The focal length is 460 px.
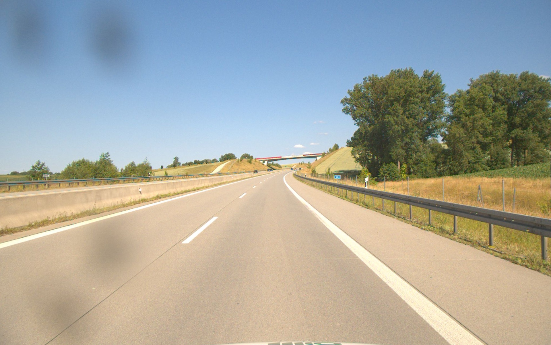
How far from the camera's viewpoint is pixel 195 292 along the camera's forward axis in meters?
5.96

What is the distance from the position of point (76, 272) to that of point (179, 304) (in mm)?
2581

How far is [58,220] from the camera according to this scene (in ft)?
45.0

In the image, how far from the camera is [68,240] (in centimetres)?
1027

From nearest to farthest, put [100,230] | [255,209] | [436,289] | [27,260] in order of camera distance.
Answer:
[436,289]
[27,260]
[100,230]
[255,209]

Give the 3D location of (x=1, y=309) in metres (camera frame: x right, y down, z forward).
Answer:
(-3.08, 1.48, 5.13)

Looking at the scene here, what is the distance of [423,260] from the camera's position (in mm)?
8311

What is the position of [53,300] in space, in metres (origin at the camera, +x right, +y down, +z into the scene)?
(-2.68, 1.47, 5.48)

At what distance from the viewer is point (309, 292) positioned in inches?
237

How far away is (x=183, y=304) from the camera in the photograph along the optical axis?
5.46 meters

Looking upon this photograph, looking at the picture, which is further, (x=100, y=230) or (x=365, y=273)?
(x=100, y=230)

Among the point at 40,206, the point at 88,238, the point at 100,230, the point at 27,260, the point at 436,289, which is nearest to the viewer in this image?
the point at 436,289

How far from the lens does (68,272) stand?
23.1 ft

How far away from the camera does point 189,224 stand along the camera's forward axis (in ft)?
44.1

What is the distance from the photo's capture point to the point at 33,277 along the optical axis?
22.3ft

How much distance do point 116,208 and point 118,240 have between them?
8.93m

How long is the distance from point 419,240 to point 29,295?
26.6 ft

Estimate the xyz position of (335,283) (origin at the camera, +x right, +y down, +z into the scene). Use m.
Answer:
(0.77, 1.50, 6.44)

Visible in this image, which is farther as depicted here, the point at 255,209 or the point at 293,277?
the point at 255,209

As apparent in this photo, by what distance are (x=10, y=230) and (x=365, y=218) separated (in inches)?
416

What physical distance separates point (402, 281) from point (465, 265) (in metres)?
1.84

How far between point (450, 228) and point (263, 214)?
6.76m

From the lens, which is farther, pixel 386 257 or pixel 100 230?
pixel 100 230
